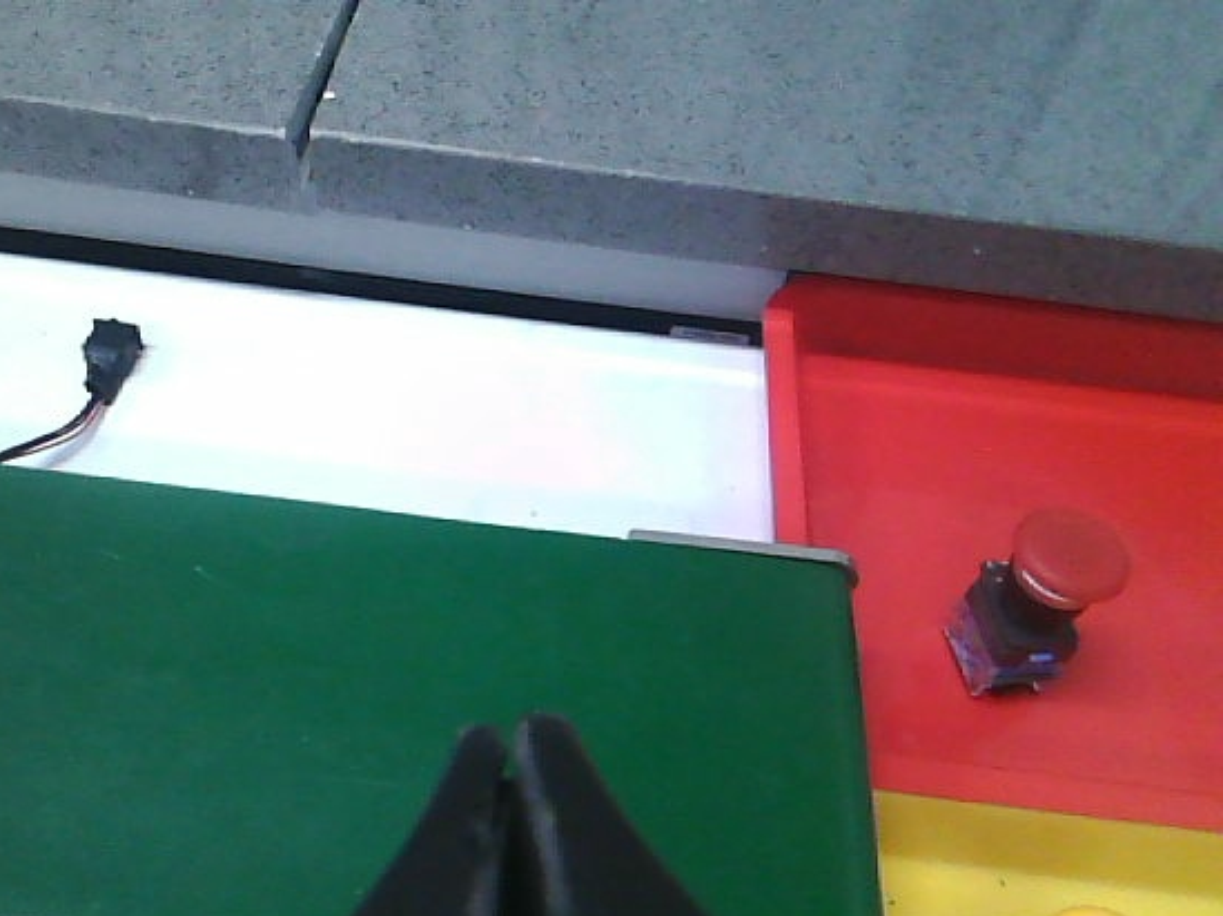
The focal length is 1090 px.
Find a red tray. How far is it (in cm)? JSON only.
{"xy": [938, 413], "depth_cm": 51.4}
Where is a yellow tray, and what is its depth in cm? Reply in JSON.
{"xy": [979, 874], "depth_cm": 38.2}
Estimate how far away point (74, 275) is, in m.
0.537
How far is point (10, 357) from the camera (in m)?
0.502
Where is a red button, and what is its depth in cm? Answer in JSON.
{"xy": [1072, 558], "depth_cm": 37.1}
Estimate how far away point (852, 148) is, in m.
0.477
